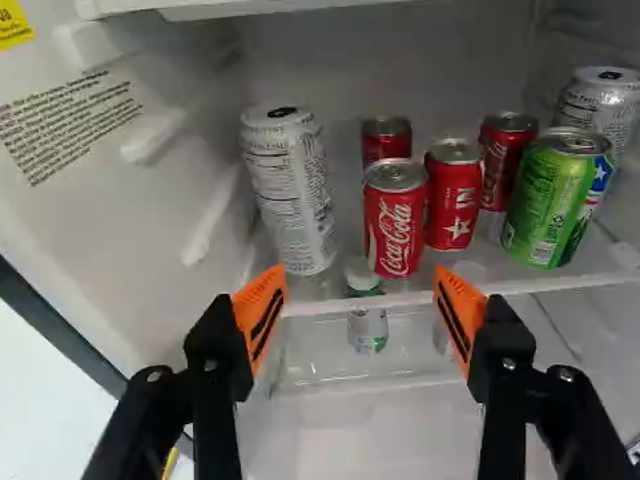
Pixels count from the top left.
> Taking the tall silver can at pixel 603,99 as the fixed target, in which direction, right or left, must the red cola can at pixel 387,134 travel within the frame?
right
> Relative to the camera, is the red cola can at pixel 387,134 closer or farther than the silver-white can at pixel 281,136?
farther
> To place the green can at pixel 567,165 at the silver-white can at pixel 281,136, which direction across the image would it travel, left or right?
left
